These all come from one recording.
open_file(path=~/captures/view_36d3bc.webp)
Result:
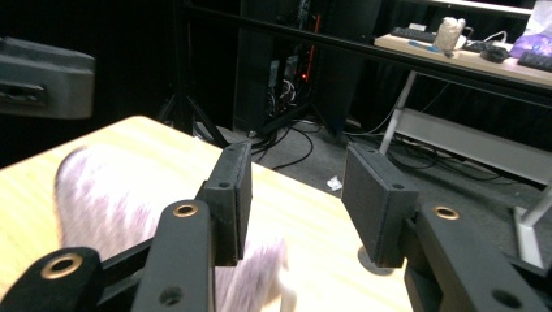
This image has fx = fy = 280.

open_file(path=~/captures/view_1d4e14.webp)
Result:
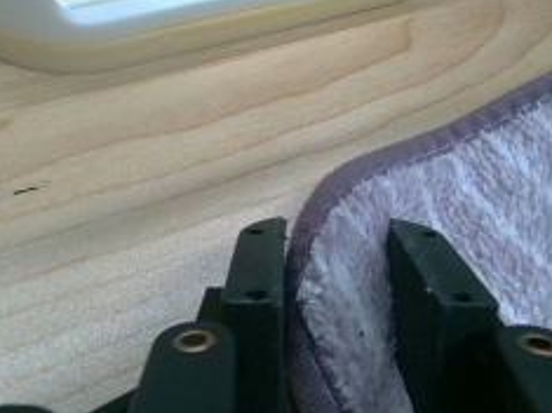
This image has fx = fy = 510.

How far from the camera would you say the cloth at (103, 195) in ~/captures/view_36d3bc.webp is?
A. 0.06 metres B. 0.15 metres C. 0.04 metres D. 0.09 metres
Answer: B
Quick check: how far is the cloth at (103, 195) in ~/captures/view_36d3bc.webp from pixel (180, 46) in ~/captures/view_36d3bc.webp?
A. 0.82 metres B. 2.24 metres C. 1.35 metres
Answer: C
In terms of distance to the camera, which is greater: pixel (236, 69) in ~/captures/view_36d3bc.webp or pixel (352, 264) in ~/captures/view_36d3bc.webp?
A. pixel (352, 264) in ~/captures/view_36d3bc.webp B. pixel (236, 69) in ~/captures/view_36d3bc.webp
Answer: B
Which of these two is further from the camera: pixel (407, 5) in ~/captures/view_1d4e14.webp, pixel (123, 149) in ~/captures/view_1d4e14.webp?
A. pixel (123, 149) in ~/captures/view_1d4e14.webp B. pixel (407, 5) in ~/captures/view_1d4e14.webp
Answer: B
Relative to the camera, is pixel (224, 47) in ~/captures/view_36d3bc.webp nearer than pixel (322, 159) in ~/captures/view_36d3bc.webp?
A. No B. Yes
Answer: B
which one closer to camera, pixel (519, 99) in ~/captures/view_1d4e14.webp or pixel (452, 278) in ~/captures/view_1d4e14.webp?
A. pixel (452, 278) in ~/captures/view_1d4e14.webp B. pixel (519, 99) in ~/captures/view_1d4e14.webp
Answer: A
